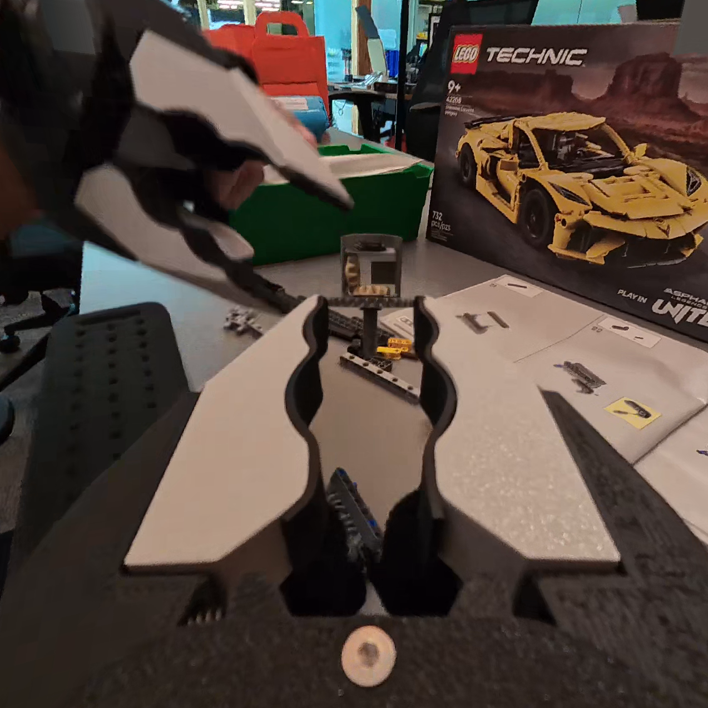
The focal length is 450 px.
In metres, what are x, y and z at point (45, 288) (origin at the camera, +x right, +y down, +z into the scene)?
(-0.791, -0.171, 1.206)

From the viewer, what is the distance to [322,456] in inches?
12.23

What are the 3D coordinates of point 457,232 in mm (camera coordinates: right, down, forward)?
(147, -170, 612)

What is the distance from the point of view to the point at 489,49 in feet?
1.62

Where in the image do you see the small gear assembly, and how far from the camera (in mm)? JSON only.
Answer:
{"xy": [370, 276], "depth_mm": 142}

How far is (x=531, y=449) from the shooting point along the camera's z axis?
3.11 inches

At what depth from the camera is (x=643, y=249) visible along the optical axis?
44.1 centimetres

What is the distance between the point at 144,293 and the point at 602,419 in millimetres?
471

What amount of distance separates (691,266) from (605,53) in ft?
0.72

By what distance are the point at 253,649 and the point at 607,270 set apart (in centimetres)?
53.1

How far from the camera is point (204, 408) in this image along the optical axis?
0.09 m

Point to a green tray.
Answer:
(334, 212)

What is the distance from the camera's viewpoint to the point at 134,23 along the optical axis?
0.17 meters

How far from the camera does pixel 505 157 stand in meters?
0.52

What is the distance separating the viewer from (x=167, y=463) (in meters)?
0.08

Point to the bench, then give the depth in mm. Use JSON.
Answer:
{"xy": [351, 437], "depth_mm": 325}

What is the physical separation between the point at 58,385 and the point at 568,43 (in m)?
0.55
